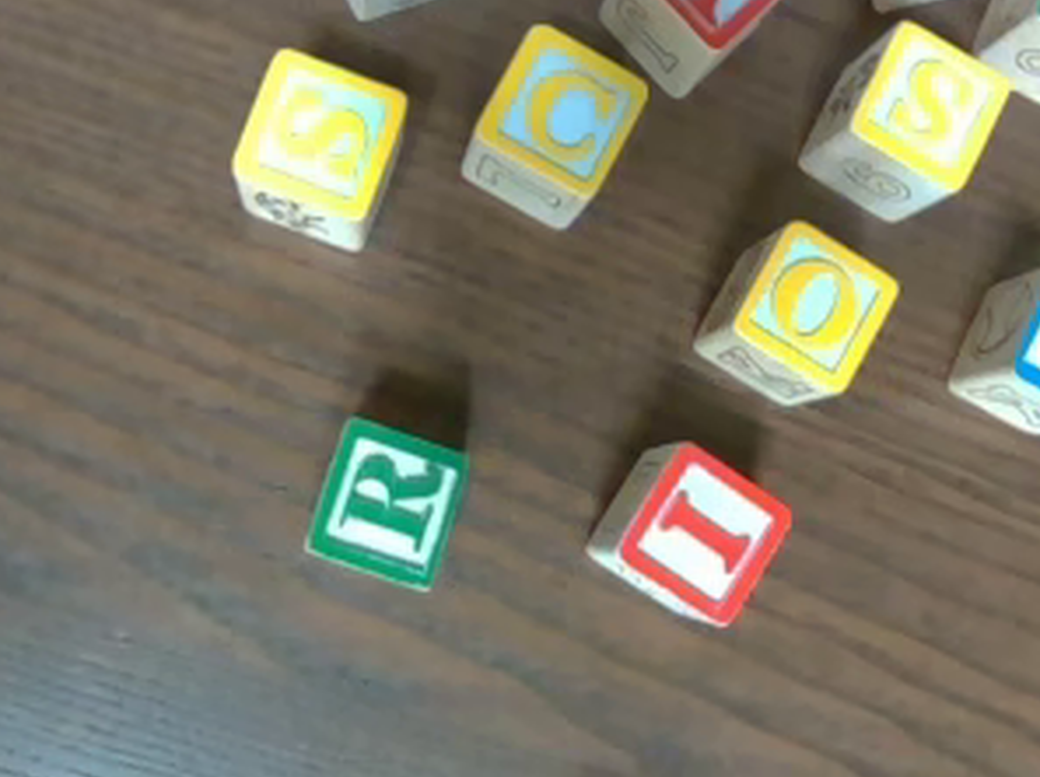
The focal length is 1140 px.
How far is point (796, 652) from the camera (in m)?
0.28
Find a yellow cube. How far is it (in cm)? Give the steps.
Location: (320, 145)
Endpoints: (250, 124), (388, 176)
Size in pixels = √((388 - 250)² + (176 - 124)²) = 147 px
Physical size ≈ 3.1 cm
Depth = focal length · physical size / size in pixels = 1140 · 3.1 / 147 = 24.0 cm
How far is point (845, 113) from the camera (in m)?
0.26
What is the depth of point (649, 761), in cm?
27.4
